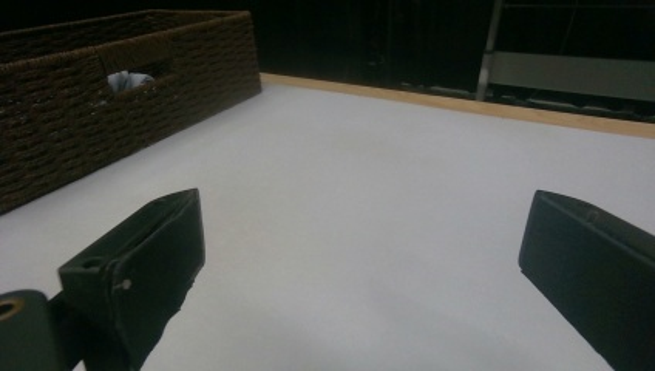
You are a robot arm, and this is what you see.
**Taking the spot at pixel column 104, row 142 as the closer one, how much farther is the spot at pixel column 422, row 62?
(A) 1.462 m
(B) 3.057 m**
(A) 1.462 m

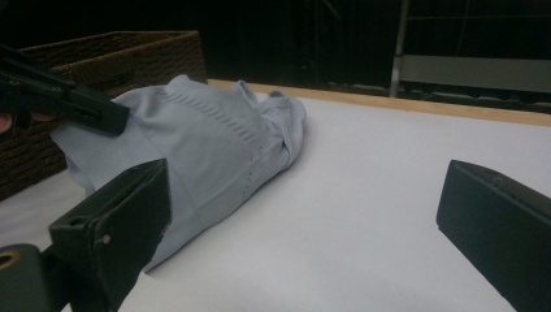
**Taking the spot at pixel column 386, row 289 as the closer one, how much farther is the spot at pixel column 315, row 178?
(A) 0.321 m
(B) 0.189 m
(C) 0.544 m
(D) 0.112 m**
(D) 0.112 m

